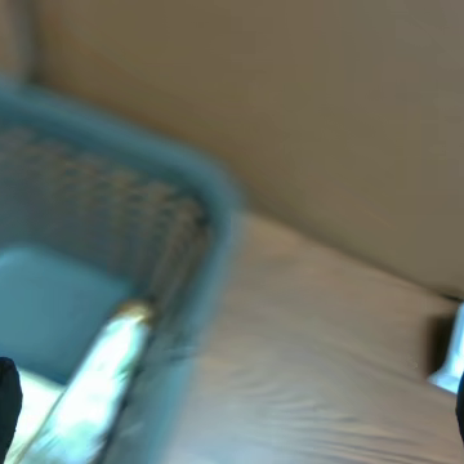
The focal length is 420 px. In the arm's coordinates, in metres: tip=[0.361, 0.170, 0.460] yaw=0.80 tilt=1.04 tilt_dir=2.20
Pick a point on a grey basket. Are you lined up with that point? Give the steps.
Grey basket: at (13, 168)
Where the gripper would land if lowered straight down: (139, 449)
Offset right in the picture ≈ -0.149 m
Offset up in the picture ≈ 0.255 m
Picture right, in the arm's axes = (cos(yaw), sin(yaw)) = (cos(0.80), sin(0.80)) = (0.697, 0.717)
Picture up, in the arm's axes = (-sin(yaw), cos(yaw)) = (-0.717, 0.697)
Move = offset right × picture right + offset up × picture up = -0.149 × (0.697, 0.717) + 0.255 × (-0.717, 0.697) = (-0.287, 0.071) m
New position = tip + move = (0.361, 0.170) + (-0.287, 0.071) = (0.074, 0.241) m
Distance to move = √((-0.287)² + 0.071²) = 0.296 m
Lined up (within 0.02 m)? 0.296 ≥ 0.02, so no
